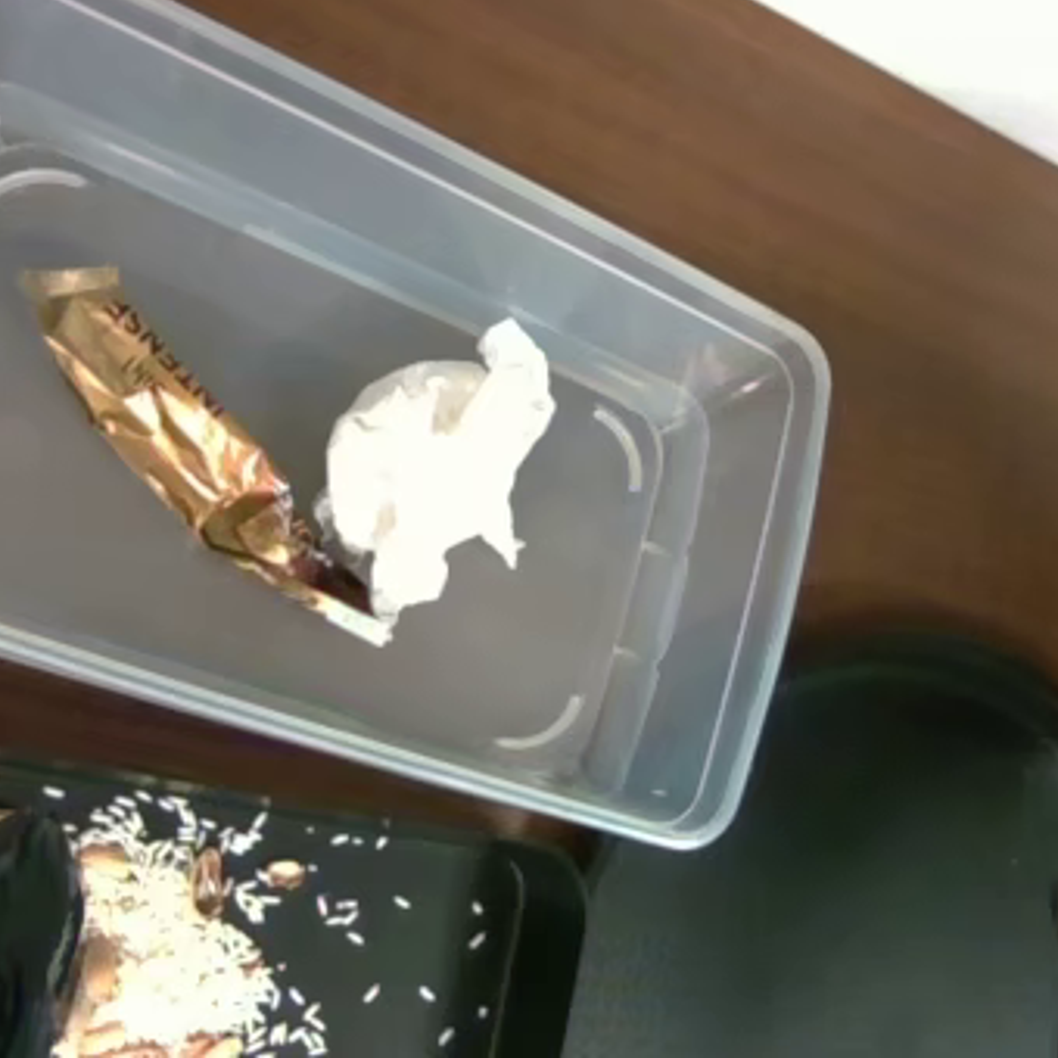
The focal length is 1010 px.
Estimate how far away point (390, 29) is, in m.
0.438
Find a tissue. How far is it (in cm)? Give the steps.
Position in the image: (443, 421)
Edge pixels: (329, 526), (547, 425)
Apparent size = √((547 - 329)² + (526 - 425)²) = 240 px
Physical size ≈ 8.7 cm
Depth = focal length × physical size / apparent size = 1010 × 8.7 / 240 = 36.6 cm
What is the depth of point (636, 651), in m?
0.423
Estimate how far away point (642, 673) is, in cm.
41.8
